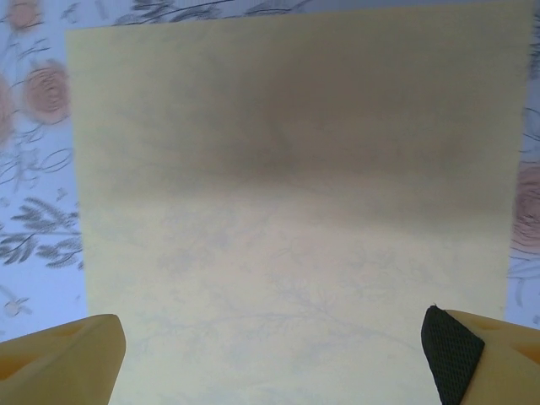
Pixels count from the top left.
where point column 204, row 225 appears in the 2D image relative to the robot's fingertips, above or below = Above.
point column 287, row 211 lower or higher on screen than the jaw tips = Higher.
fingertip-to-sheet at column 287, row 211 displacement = Right: 0.6 centimeters, up: 0.6 centimeters, forward: 6.2 centimeters.
